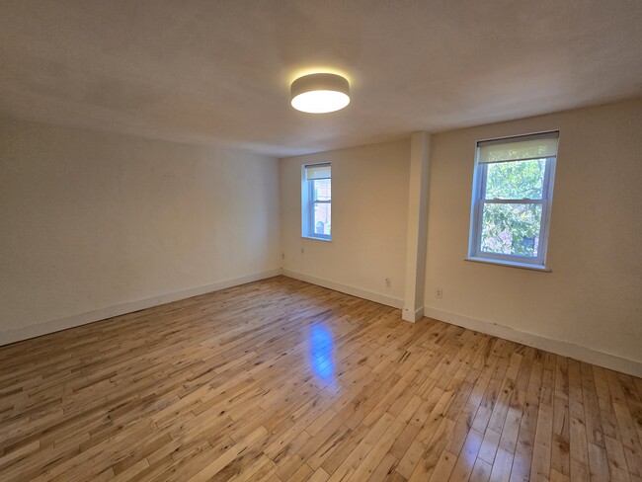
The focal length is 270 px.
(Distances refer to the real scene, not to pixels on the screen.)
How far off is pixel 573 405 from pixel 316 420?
187cm

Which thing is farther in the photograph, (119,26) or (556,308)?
(556,308)

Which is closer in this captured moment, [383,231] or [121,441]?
[121,441]

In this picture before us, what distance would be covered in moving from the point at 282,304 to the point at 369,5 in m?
3.44

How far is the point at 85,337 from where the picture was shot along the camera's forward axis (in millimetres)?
2979

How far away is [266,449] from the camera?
1.66 m

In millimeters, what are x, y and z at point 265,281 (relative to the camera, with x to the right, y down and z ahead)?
(-1012, 743, 4984)

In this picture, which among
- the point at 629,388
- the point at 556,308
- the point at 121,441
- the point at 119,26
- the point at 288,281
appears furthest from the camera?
the point at 288,281

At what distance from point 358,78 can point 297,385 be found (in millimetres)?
2295

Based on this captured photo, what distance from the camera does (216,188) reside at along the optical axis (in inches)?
169

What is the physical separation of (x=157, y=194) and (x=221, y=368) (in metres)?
2.55

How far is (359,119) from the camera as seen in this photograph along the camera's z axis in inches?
102

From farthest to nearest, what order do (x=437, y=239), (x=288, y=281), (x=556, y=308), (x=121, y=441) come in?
1. (x=288, y=281)
2. (x=437, y=239)
3. (x=556, y=308)
4. (x=121, y=441)

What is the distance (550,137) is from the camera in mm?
2543

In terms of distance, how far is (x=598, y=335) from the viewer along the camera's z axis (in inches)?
96.0

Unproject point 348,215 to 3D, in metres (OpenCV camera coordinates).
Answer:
(0.42, -0.39, 4.21)

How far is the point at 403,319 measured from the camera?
3430 millimetres

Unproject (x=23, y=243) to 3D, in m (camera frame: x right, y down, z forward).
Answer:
(-3.08, 0.03, 2.84)

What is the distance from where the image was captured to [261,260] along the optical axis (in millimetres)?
5094

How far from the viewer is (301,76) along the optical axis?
1707 mm

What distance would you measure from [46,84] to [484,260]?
13.2ft

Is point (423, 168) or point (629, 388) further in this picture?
point (423, 168)

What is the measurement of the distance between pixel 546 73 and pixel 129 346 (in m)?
4.11
